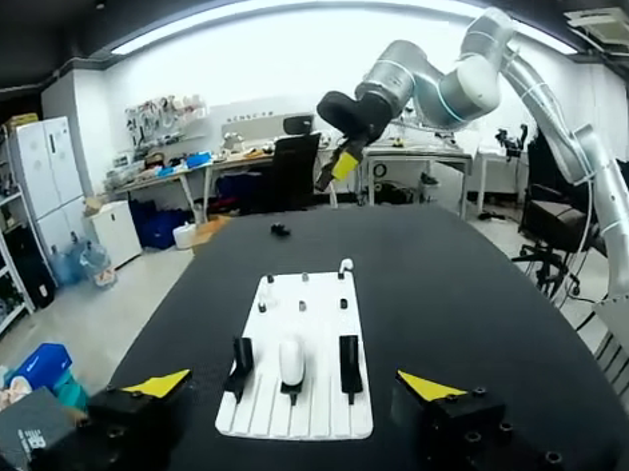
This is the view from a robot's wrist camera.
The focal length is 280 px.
1. what depth is the case at (291, 360) at
Give it in meters. Number only.
0.25
2. what depth is the spot at pixel (124, 244) at
Give it in meters. Number only.
2.39
3. what depth is the spot at pixel (246, 263) at
Give it in meters. Number only.
0.57
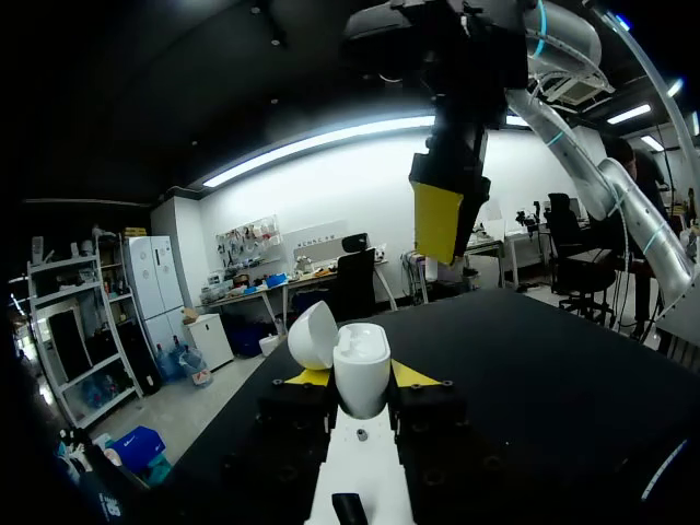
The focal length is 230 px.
4. what depth is the spot at pixel (400, 155) at
Give it in meters. Number only.
2.97
5. what depth is the white earbud case at (361, 371) at
Give it in meters. Number only.
0.08
6. what depth is the spot at pixel (547, 293) at
Give it in meters. Number only.
2.17
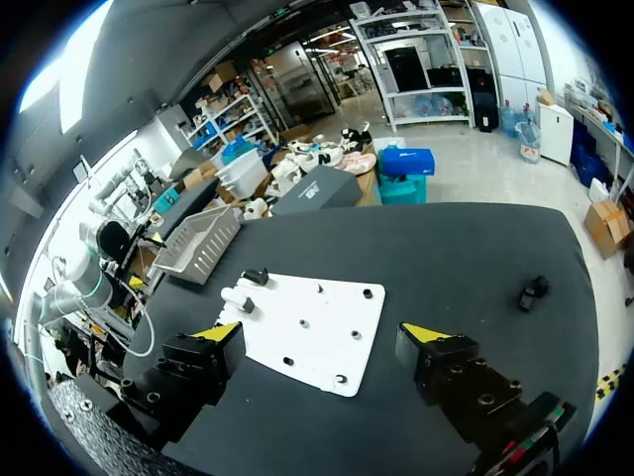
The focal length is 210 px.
7. what depth is the board at (317, 327) at
Give it in meters. Number only.
0.28
8. what depth is the spot at pixel (263, 259) at
Give it in meters. Number only.
0.45
9. what depth is the spot at pixel (453, 213) at
Give it in meters. Number only.
0.32
